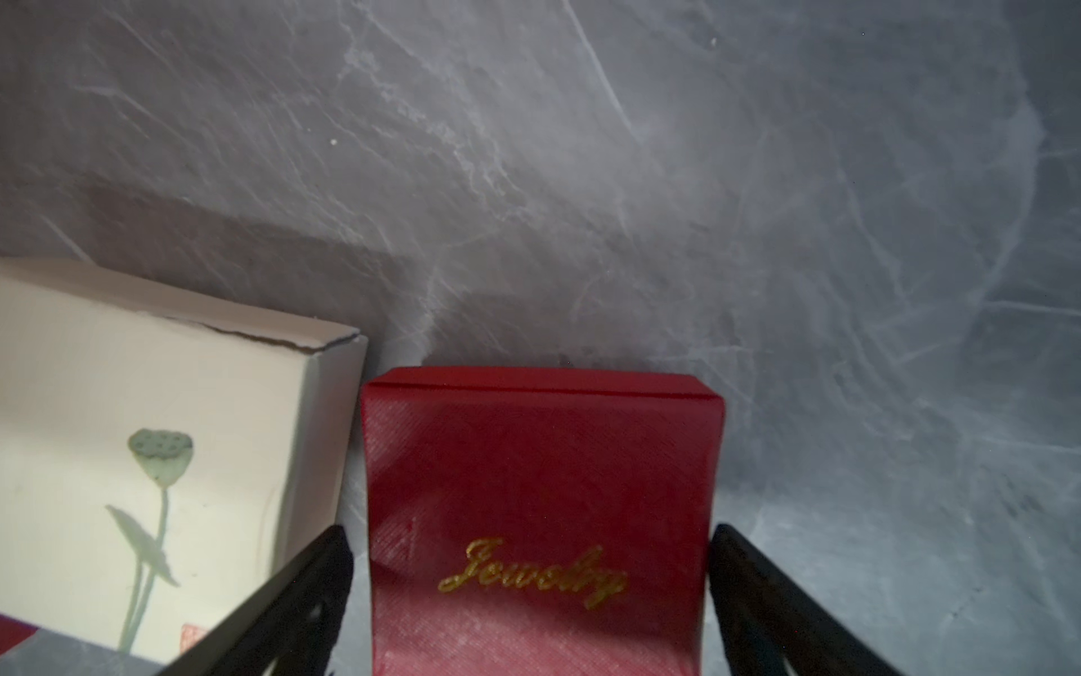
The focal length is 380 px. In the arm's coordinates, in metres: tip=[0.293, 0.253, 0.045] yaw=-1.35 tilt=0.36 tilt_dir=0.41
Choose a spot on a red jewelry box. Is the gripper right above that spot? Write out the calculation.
Red jewelry box: at (542, 475)
Spot straight below the gripper: (531, 546)
Error right in the picture ≈ 0.004 m
Error up in the picture ≈ 0.021 m
Picture right, in the arm's axes = (cos(yaw), sin(yaw)) = (cos(-1.35), sin(-1.35)) = (0.219, -0.976)
Picture up, in the arm's axes = (-sin(yaw), cos(yaw)) = (0.976, 0.219)
Move = error right · picture right + error up · picture up = 0.004 · (0.219, -0.976) + 0.021 · (0.976, 0.219) = (0.021, 0.001) m
Goal = tip + move = (0.293, 0.253) + (0.021, 0.001) = (0.314, 0.254) m
Length of the move = √(0.021² + 0.001²) = 0.021 m
Lined up (within 0.02 m)? 0.021 ≥ 0.02, so no
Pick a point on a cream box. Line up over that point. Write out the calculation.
Cream box: at (178, 402)
Spot straight below the gripper: (531, 546)
Error right in the picture ≈ -0.085 m
Error up in the picture ≈ 0.034 m
Picture right, in the arm's axes = (cos(yaw), sin(yaw)) = (cos(-1.35), sin(-1.35)) = (0.219, -0.976)
Picture up, in the arm's axes = (-sin(yaw), cos(yaw)) = (0.976, 0.219)
Move = error right · picture right + error up · picture up = -0.085 · (0.219, -0.976) + 0.034 · (0.976, 0.219) = (0.015, 0.090) m
Goal = tip + move = (0.293, 0.253) + (0.015, 0.090) = (0.308, 0.343) m
Length of the move = √(0.015² + 0.090²) = 0.091 m
Lined up before the move (within 0.02 m)? 0.091 ≥ 0.02, so no
